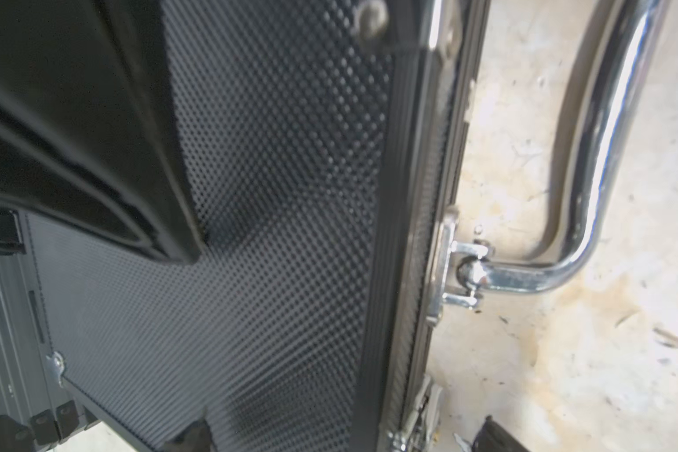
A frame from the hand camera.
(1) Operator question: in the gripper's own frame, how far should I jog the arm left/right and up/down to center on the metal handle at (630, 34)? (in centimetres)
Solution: The gripper should go 7.7 cm to the right and 10.2 cm up.
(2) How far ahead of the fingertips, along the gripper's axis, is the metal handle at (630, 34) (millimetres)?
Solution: Close to 30 mm.
